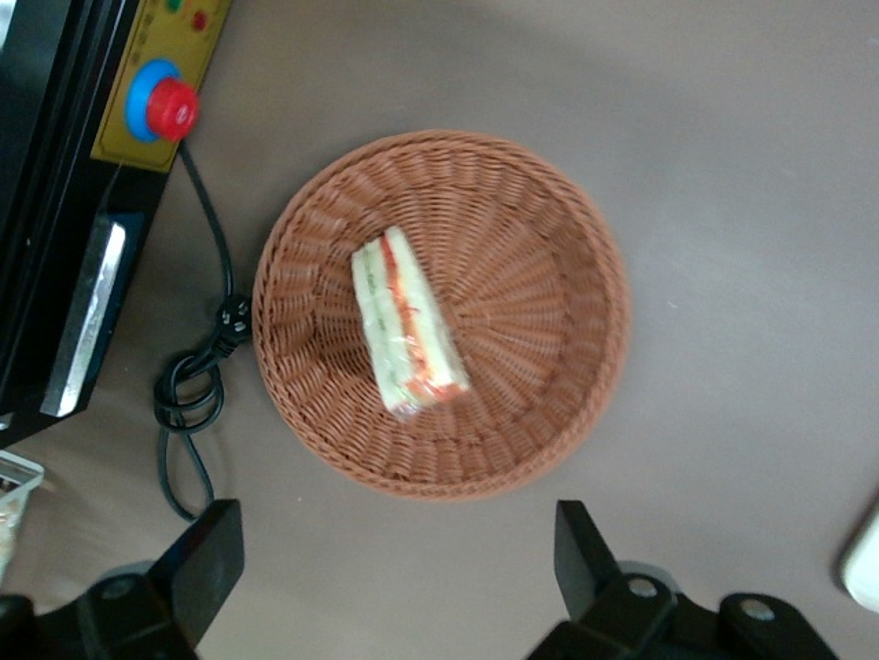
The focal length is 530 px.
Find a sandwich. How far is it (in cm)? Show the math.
Position in the image: (405, 337)
Edges: (365, 335), (436, 306)
Span in pixels = √((436 - 365)² + (335 - 306)²) = 77 px
Real span ≈ 5.5 cm
Depth = focal length · real span / span in pixels = 530 · 5.5 / 77 = 37.9 cm
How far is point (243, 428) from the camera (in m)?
0.49
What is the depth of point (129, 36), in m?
0.32
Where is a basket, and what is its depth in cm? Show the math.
Position in the image: (550, 275)
Edges: (253, 314), (628, 314)
Span in pixels = 628 - 253 = 375 px
Real span ≈ 28.9 cm
Depth = focal length · real span / span in pixels = 530 · 28.9 / 375 = 40.8 cm
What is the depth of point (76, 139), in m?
0.32
